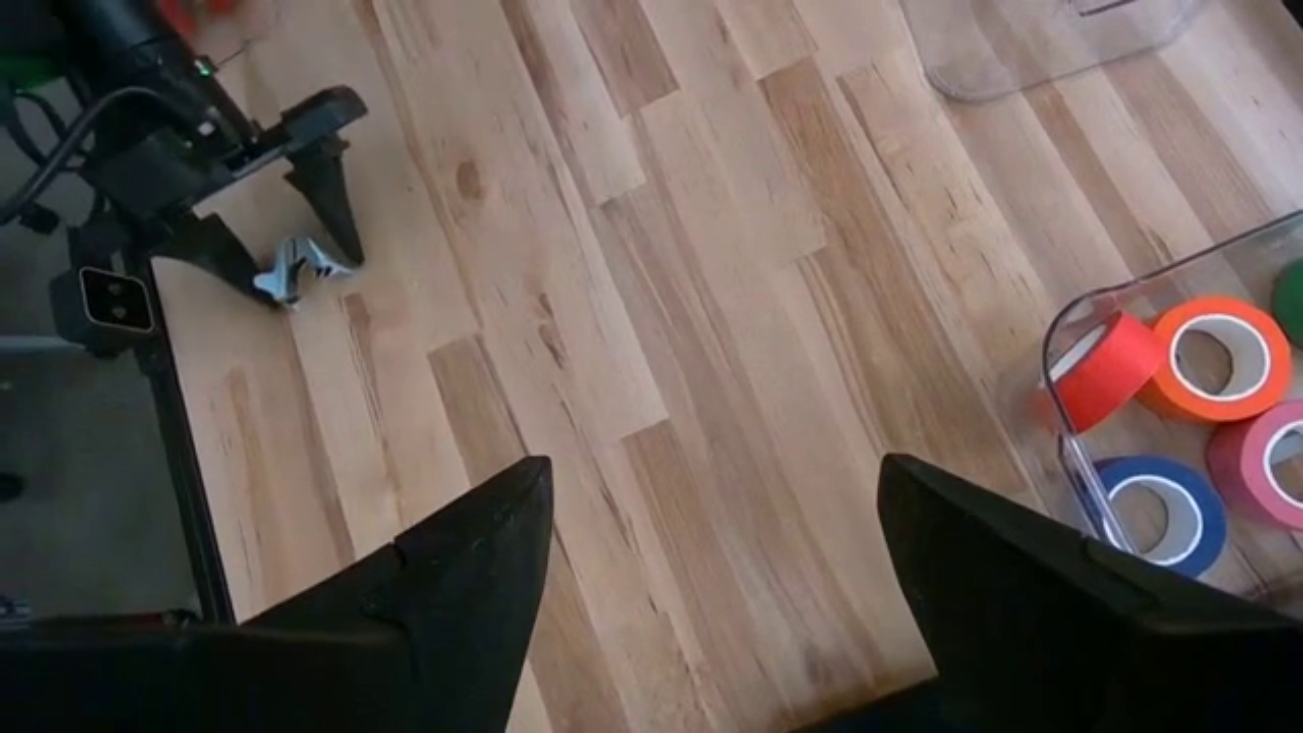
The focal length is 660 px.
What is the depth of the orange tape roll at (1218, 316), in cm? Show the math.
Physical span ≈ 6.2 cm
Opposite edges: (1209, 419), (1232, 297)
Span in the image = sqrt((1232 - 1209)^2 + (419 - 297)^2) = 124 px
Distance = focal length * physical span / span in the image = 660 * 6.2 / 124 = 33.0 cm
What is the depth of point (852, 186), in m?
0.395
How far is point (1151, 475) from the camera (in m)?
0.318
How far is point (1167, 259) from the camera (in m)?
0.356
